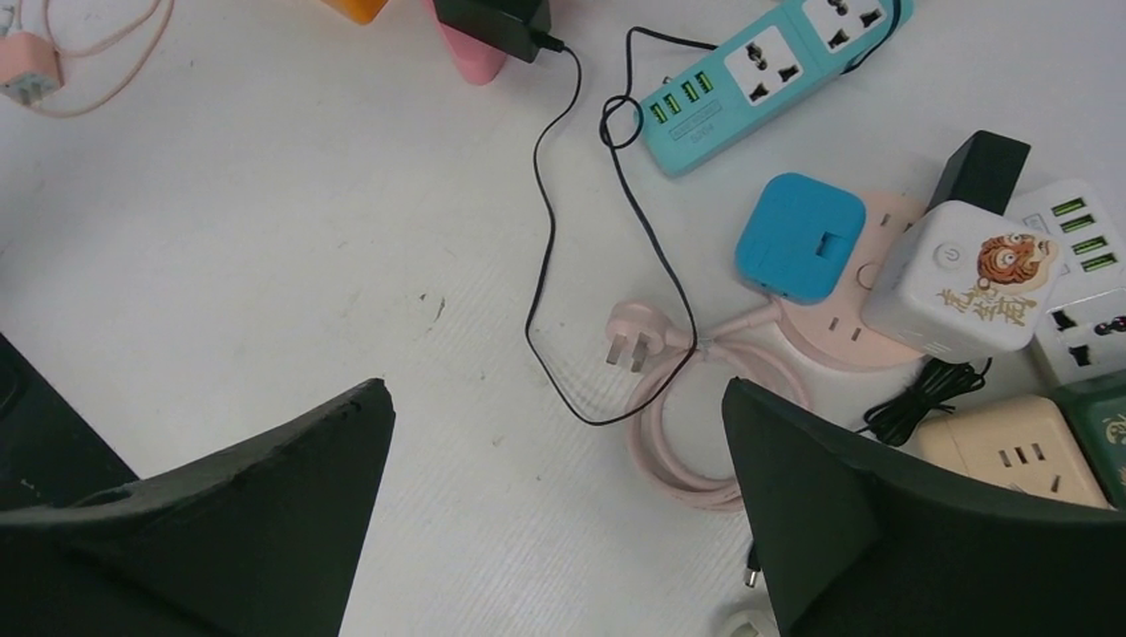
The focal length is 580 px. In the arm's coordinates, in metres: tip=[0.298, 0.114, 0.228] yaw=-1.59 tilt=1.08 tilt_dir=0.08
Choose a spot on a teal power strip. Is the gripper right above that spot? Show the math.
Teal power strip: at (814, 36)
Spot straight below the gripper: (626, 415)
Gap right in the picture ≈ 0.114 m
Gap up in the picture ≈ 0.210 m
Picture right, in the arm's axes = (cos(yaw), sin(yaw)) = (cos(-1.59), sin(-1.59)) = (-0.019, -1.000)
Picture up, in the arm's axes = (-sin(yaw), cos(yaw)) = (1.000, -0.019)
Move = gap right * picture right + gap up * picture up = 0.114 * (-0.019, -1.000) + 0.210 * (1.000, -0.019) = (0.208, -0.118) m
Target = tip + move = (0.298, 0.114) + (0.208, -0.118) = (0.506, -0.004) m
Length of the move = sqrt(0.208^2 + (-0.118)^2) = 0.239 m
Lined up (within 0.02 m)? 0.239 >= 0.02, so no
